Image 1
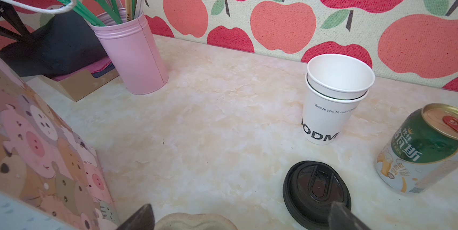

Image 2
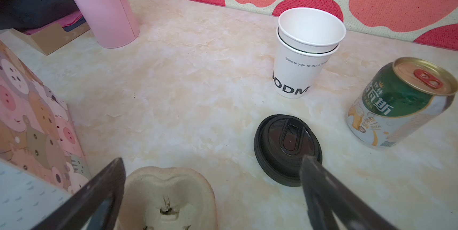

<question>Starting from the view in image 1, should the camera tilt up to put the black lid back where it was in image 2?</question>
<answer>no</answer>
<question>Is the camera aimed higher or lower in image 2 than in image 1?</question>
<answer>lower</answer>
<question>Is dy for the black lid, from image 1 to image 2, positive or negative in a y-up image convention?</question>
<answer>positive</answer>
